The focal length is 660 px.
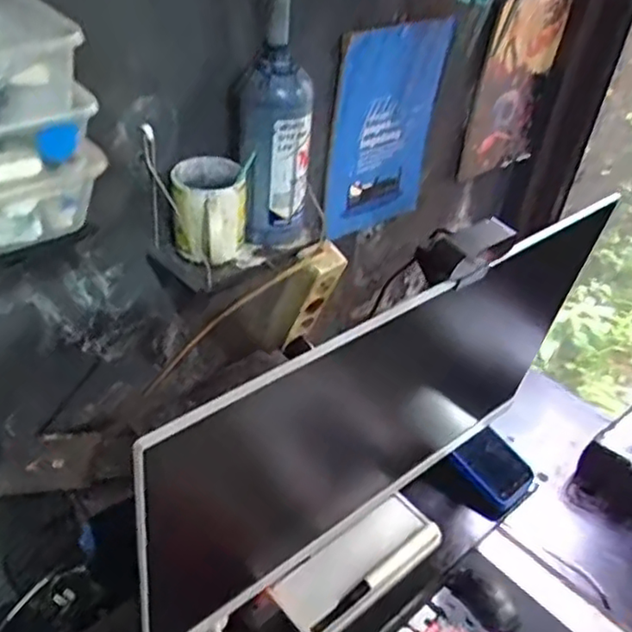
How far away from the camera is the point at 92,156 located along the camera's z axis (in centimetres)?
48.3

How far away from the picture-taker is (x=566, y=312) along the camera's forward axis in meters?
1.85

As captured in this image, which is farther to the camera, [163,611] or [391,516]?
[391,516]

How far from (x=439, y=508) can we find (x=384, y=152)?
51.3cm

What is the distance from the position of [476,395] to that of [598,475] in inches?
12.19

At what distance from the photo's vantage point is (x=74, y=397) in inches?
32.34

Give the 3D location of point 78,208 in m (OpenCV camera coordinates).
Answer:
(-0.181, -0.082, 0.498)

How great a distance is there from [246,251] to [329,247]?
4.19 inches

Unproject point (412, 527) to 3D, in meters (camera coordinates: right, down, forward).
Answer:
(0.120, 0.262, 0.813)

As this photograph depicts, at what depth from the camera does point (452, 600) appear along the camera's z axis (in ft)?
2.92

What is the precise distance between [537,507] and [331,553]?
1.645ft

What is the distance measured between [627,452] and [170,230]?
84.6cm

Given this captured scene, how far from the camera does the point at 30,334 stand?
0.72m

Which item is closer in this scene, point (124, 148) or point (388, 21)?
point (124, 148)

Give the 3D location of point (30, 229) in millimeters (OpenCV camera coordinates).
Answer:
(-209, -63, 477)

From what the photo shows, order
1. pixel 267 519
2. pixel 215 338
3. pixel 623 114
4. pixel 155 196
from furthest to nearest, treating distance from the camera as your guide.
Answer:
1. pixel 623 114
2. pixel 215 338
3. pixel 267 519
4. pixel 155 196

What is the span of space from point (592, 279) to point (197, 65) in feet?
6.60

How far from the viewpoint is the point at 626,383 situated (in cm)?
242.8

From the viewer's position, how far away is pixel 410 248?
1.16 m

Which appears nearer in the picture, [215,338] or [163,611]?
[163,611]

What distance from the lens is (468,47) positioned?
95.4 cm

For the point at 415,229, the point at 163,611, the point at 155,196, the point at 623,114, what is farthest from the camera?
the point at 623,114

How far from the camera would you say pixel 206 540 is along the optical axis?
0.74m
